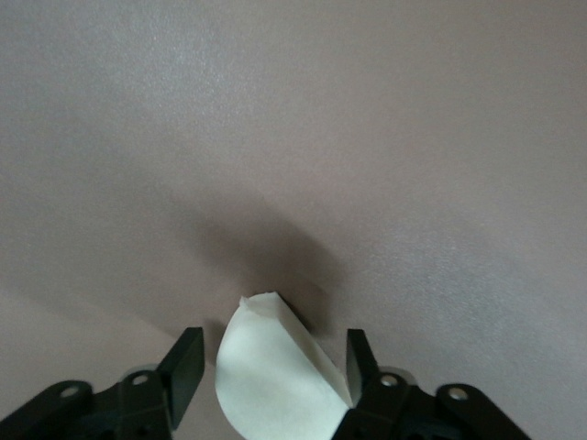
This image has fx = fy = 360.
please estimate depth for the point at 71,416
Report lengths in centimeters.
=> ~9.8 cm
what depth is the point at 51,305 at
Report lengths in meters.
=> ~0.160 m
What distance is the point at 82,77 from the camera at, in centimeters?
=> ~14.4 cm
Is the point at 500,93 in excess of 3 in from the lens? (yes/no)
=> Yes
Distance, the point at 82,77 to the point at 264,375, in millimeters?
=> ~138 mm
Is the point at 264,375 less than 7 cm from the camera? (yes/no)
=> No
